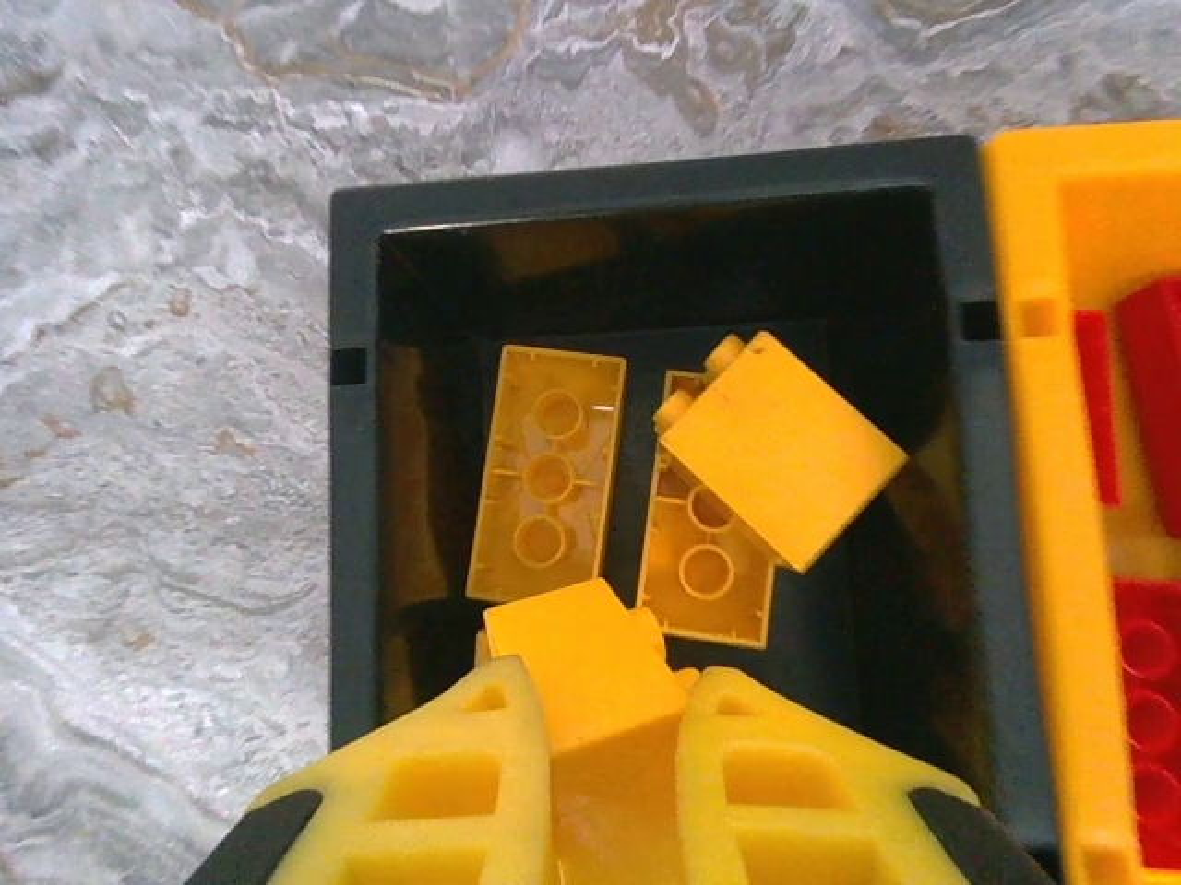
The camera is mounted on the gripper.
Question: Would nudging the long red plastic lego brick at 1093,340 leftward in the camera's view give it more room from the yellow brick at 768,437?
Answer: No

Question: Suppose a sheet of paper hides the photo's right half. Would most of the yellow brick at 768,437 be hidden?
Answer: Yes

